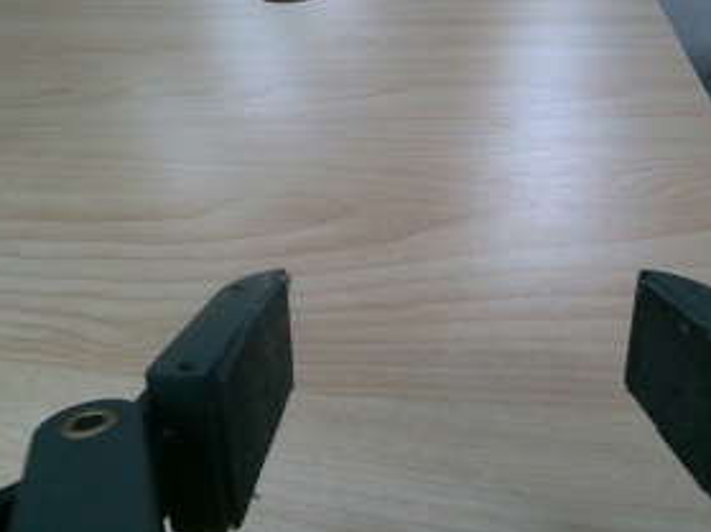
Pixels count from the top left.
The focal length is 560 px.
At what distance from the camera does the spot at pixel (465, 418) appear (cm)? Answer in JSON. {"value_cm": 13.8}
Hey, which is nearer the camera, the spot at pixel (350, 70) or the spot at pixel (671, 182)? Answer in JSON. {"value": "spot at pixel (671, 182)"}
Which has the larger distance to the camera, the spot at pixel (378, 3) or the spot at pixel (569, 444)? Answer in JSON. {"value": "spot at pixel (378, 3)"}
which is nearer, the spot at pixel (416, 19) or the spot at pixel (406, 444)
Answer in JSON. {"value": "spot at pixel (406, 444)"}
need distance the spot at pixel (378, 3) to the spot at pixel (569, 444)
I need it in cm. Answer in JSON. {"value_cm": 33.8}
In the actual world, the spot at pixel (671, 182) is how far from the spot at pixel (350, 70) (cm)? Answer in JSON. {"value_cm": 17.8}
